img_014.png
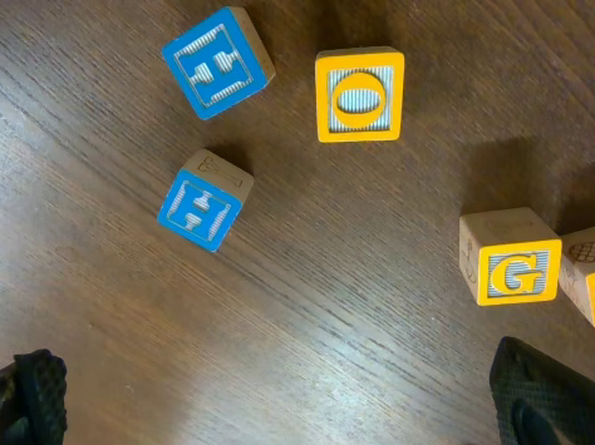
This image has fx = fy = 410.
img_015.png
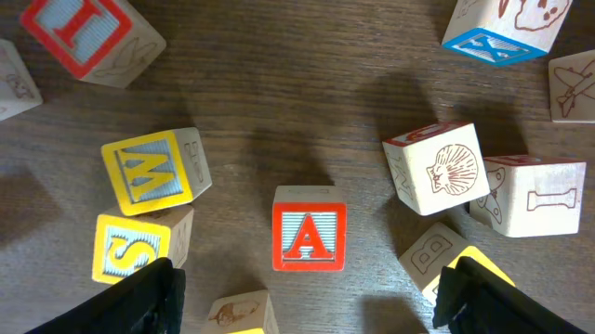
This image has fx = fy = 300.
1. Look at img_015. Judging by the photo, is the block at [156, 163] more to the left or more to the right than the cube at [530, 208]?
Left.
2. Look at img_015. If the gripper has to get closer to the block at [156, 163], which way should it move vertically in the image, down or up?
Up.
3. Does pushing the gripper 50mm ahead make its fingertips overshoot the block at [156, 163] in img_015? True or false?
True.
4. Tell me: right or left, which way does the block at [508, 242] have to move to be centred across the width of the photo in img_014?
Left.
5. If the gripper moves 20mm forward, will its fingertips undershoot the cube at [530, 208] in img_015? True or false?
True.
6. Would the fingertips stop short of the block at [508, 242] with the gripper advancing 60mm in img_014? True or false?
True.
